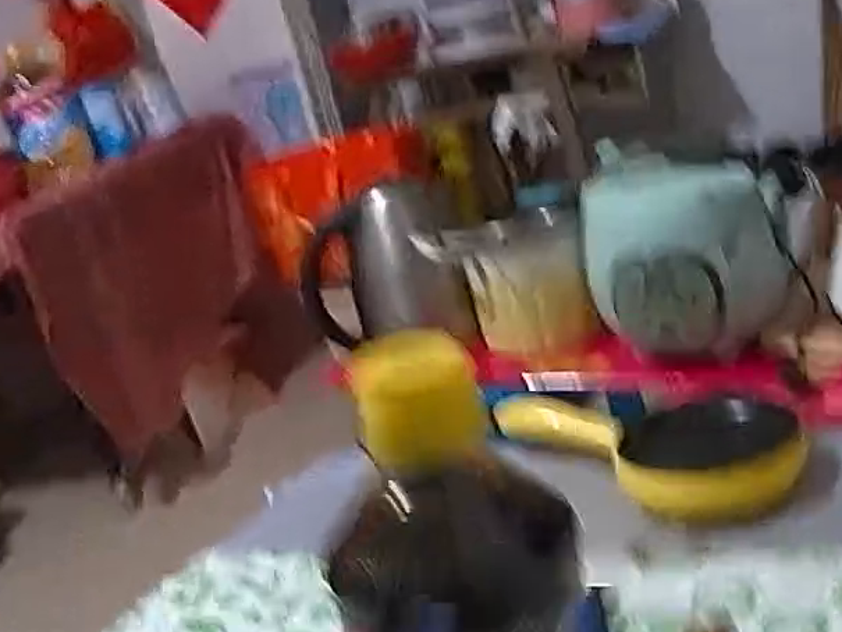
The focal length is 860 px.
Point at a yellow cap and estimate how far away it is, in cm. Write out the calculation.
Pixel: (419, 407)
Edge pixels: (400, 333), (433, 467)
Span in the image = sqrt((433 - 400)^2 + (467 - 333)^2) = 138 px
Real span: about 3.8 cm
Distance = focal length * real span / span in the image = 860 * 3.8 / 138 = 23.7 cm
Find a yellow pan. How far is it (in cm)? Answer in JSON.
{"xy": [720, 457], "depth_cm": 62.3}
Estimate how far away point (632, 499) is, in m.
0.667
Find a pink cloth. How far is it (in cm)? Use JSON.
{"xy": [141, 267], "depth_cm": 175.7}
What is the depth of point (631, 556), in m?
0.597
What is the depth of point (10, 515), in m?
1.988
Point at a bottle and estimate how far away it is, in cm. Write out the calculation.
Pixel: (457, 525)
Edge pixels: (350, 519), (576, 544)
Span in the image = sqrt((576 - 350)^2 + (544 - 519)^2) = 227 px
Real span: about 6.3 cm
Distance = focal length * real span / span in the image = 860 * 6.3 / 227 = 23.9 cm
